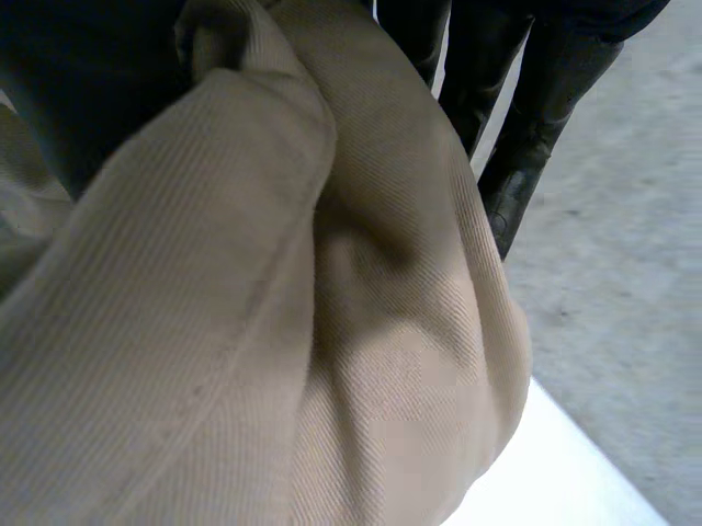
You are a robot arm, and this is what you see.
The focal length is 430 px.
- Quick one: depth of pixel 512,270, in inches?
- Roughly 20.9 inches.
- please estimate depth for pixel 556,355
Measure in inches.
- Roughly 20.0 inches.
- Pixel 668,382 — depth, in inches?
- Roughly 18.2 inches.
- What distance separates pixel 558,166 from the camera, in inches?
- Roughly 20.0 inches.
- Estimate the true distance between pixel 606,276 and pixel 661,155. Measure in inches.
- Roughly 5.6 inches.
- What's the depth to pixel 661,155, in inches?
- Roughly 18.2 inches.
